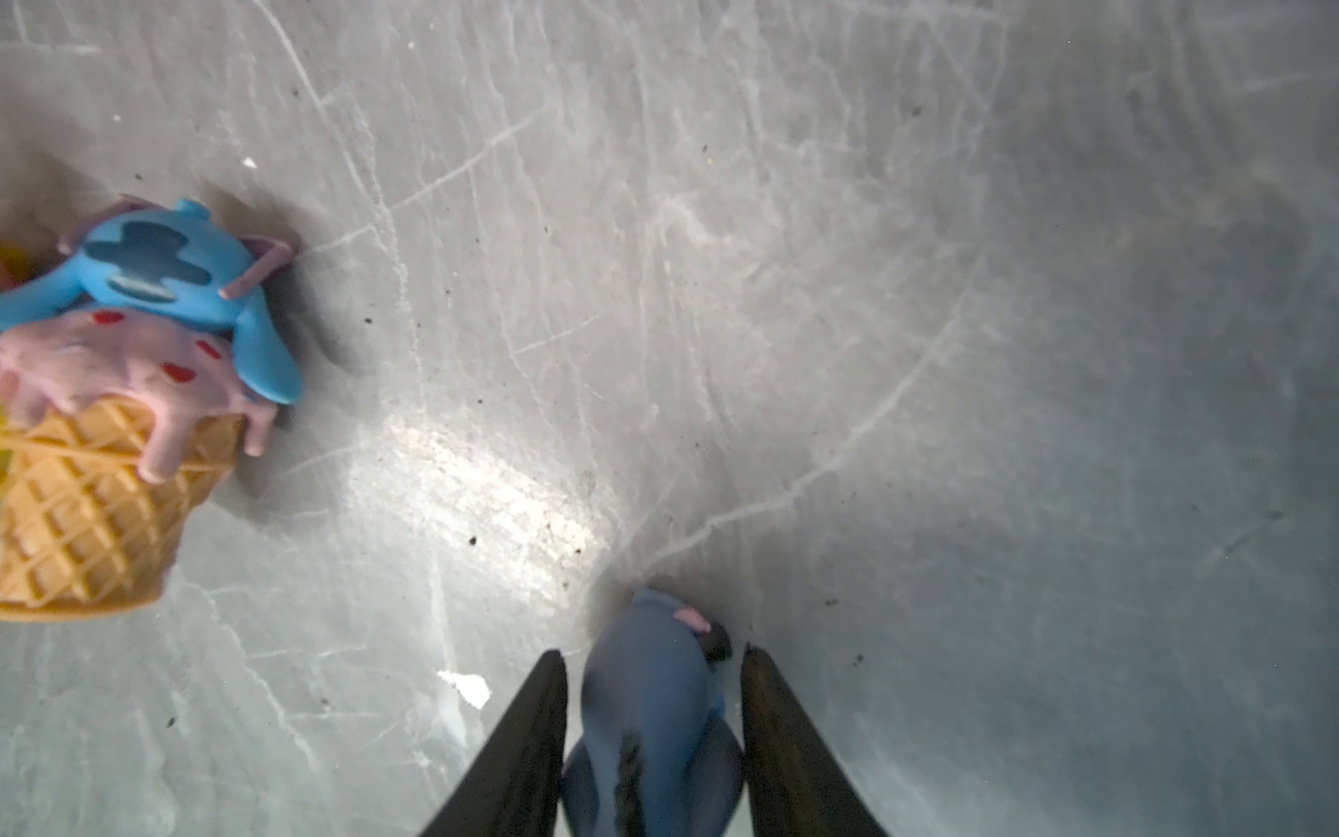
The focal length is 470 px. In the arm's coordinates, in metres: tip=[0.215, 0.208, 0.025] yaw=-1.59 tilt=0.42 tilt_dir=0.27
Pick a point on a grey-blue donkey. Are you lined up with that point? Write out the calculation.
Grey-blue donkey: at (652, 710)
Going straight down, the gripper lands at: (648, 673)
Gap right in the image ~ 0.003 m
Gap up in the image ~ 0.003 m
Image right, in the arm's axes = (cos(yaw), sin(yaw)) = (cos(-1.59), sin(-1.59)) = (-0.019, -1.000)
Image up, in the arm's axes = (-sin(yaw), cos(yaw)) = (1.000, -0.019)
Move = gap right * image right + gap up * image up = 0.003 * (-0.019, -1.000) + 0.003 * (1.000, -0.019) = (0.003, -0.003) m
New position = tip + move = (0.215, 0.208) + (0.003, -0.003) = (0.218, 0.205) m
Distance to move = sqrt(0.003**2 + (-0.003)**2) = 0.004 m
Lined up (within 0.02 m)? 0.004 < 0.02, so yes
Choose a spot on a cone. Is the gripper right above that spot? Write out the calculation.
Cone: at (166, 268)
Going straight down, the gripper lands at: (648, 673)
Gap right in the image ~ -0.090 m
Gap up in the image ~ 0.074 m
Image right, in the arm's axes = (cos(yaw), sin(yaw)) = (cos(-1.59), sin(-1.59)) = (-0.019, -1.000)
Image up, in the arm's axes = (-sin(yaw), cos(yaw)) = (1.000, -0.019)
Move = gap right * image right + gap up * image up = -0.090 * (-0.019, -1.000) + 0.074 * (1.000, -0.019) = (0.076, 0.089) m
New position = tip + move = (0.215, 0.208) + (0.076, 0.089) = (0.291, 0.297) m
Distance to move = sqrt(0.076**2 + 0.089**2) = 0.117 m
Lined up (within 0.02 m)? 0.117 >= 0.02, so no
